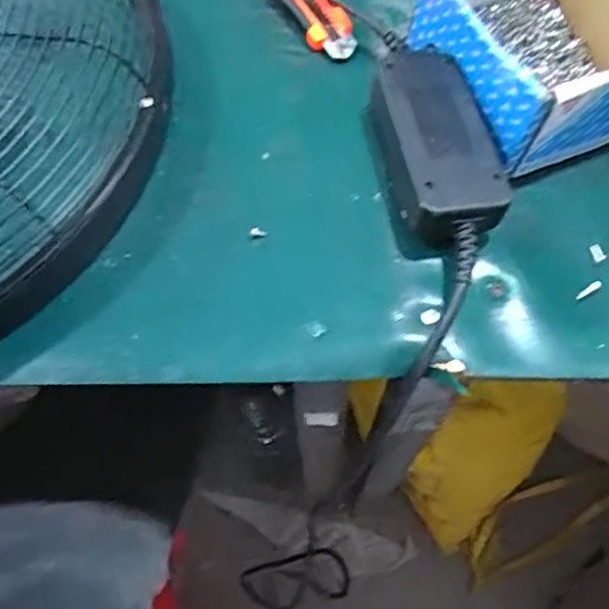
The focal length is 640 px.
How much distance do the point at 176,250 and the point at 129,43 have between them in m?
0.12

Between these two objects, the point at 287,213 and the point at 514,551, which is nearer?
the point at 287,213

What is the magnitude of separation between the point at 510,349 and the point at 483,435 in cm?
45.4

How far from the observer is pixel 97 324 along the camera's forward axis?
0.36 metres

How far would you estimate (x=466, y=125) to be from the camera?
353mm

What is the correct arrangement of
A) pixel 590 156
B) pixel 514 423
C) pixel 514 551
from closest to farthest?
pixel 590 156
pixel 514 423
pixel 514 551

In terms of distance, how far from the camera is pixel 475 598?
0.96 m

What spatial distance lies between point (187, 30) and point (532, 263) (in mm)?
318

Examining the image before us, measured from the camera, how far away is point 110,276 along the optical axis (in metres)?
0.37

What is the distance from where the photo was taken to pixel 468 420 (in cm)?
75.5

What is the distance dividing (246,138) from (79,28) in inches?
4.63

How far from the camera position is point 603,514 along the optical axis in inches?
38.62

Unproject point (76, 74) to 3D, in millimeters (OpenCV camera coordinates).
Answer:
(-138, -139, 378)

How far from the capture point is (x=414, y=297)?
0.35 meters

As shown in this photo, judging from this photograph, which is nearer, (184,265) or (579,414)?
(184,265)

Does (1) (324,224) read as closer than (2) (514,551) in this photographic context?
Yes

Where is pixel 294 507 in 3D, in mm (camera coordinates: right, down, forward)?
(-16, 307, 993)

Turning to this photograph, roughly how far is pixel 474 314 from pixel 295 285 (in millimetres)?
100

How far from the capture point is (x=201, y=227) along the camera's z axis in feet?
1.26

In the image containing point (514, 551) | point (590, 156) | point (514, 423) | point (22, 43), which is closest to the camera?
point (22, 43)

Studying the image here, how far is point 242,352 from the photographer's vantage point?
34.2 centimetres

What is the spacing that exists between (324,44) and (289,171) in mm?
101

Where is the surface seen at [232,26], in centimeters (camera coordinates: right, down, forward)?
(-5.4, -20.9, 46.8)
